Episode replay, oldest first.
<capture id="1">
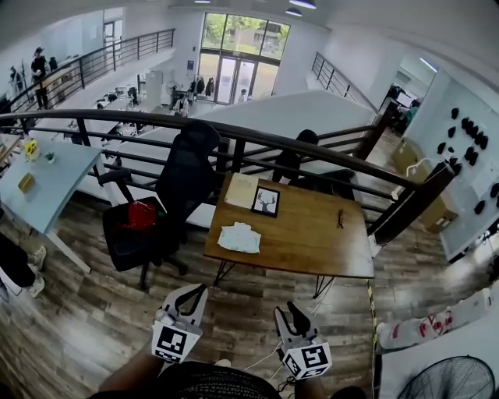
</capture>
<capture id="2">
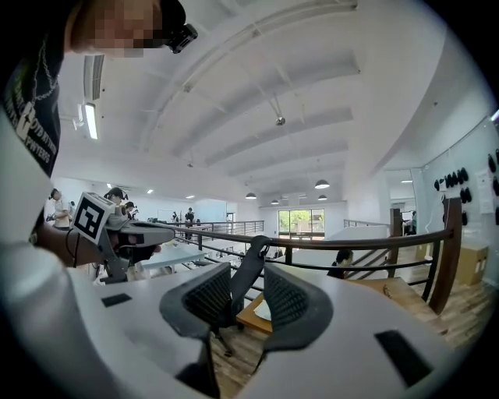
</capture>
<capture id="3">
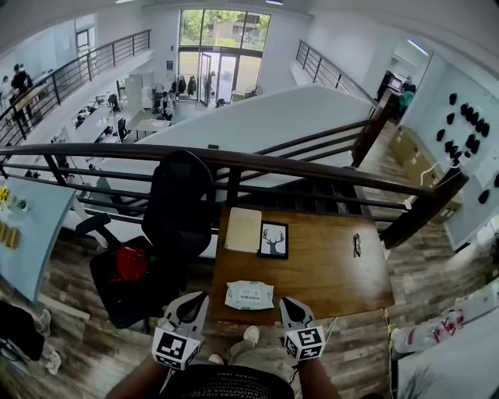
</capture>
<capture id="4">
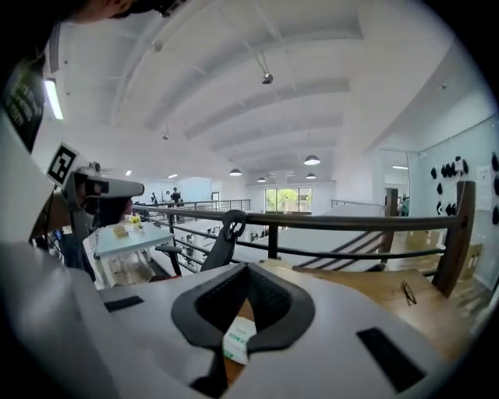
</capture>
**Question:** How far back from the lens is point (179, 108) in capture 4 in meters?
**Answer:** 2.51 m

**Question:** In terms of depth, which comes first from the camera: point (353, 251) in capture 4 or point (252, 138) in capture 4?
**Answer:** point (353, 251) in capture 4

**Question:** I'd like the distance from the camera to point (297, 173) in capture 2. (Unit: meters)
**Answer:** 5.34 m

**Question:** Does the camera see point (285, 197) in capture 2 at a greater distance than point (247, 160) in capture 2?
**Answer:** yes

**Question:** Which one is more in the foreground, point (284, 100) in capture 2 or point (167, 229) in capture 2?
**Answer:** point (167, 229) in capture 2

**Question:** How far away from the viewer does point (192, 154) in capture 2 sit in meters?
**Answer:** 4.16 m

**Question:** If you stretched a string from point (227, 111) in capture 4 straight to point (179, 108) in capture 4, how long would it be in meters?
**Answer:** 1.38 m

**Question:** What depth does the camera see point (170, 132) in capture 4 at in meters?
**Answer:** 3.53 m

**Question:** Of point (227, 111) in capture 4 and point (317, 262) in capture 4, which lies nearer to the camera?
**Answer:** point (317, 262) in capture 4

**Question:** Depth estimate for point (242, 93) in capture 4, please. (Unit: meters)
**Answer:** 2.30 m

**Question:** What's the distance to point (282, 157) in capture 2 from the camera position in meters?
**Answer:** 4.48 m

